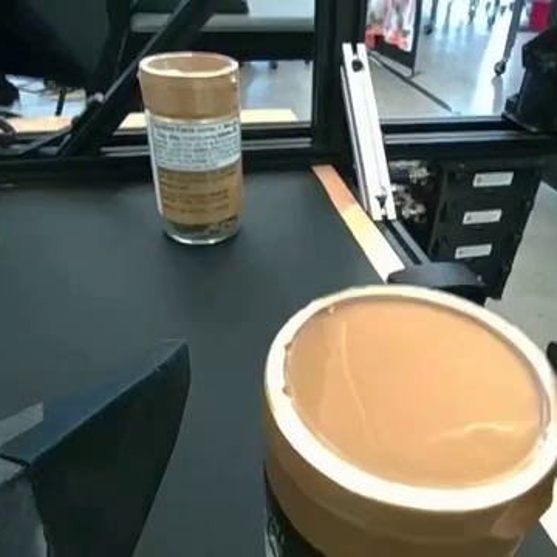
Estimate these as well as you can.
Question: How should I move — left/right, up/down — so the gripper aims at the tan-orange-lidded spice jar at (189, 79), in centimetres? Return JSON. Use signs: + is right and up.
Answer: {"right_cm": -8.4, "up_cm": 6.7}

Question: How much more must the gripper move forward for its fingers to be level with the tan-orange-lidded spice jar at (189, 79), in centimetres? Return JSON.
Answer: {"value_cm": 20.7}

